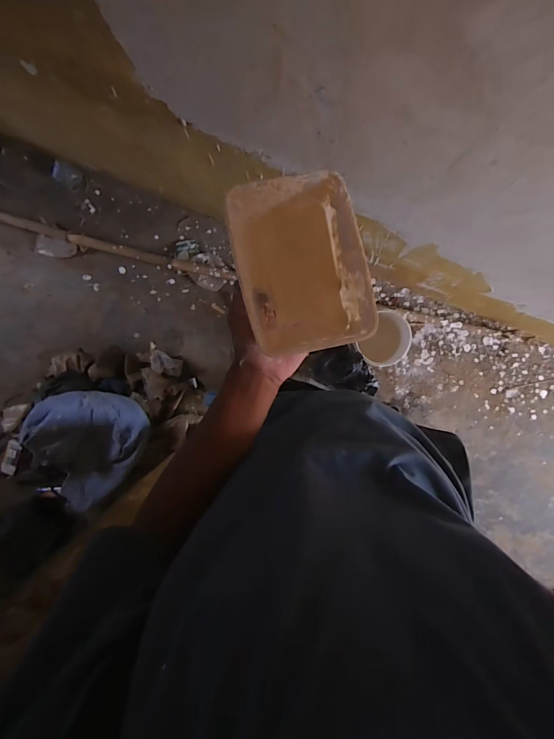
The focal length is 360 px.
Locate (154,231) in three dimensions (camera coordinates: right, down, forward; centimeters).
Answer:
(-44.4, -50.2, 132.6)

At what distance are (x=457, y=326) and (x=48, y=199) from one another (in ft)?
5.093

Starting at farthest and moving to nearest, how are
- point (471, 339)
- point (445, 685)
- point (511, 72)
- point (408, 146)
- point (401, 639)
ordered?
point (471, 339)
point (408, 146)
point (511, 72)
point (401, 639)
point (445, 685)

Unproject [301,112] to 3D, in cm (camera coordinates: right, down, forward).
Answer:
(3.6, -37.5, 53.3)

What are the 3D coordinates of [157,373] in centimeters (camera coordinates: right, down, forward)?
(-43.5, 1.6, 132.5)

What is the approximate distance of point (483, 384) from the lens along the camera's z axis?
1.305 m

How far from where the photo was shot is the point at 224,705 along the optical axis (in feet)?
0.544

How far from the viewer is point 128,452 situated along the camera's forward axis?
1.195 m

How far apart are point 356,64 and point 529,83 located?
0.608 feet

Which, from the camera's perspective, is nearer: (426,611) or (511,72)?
(426,611)

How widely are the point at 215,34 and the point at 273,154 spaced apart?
0.853 ft

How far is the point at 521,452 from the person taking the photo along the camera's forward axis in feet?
4.294

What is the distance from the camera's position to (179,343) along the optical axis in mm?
1342

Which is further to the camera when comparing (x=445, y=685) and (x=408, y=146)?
(x=408, y=146)

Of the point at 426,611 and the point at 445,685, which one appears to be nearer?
the point at 445,685

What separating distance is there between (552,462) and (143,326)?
1590mm

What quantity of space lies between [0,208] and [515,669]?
71.54 inches

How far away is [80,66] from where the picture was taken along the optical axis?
66.7 centimetres

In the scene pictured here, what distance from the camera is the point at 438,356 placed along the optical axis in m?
1.308

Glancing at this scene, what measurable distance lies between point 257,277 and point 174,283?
3.347 ft

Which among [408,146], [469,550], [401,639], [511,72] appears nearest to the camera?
[401,639]

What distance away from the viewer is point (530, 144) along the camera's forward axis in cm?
43.8

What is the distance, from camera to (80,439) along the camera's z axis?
3.709 ft
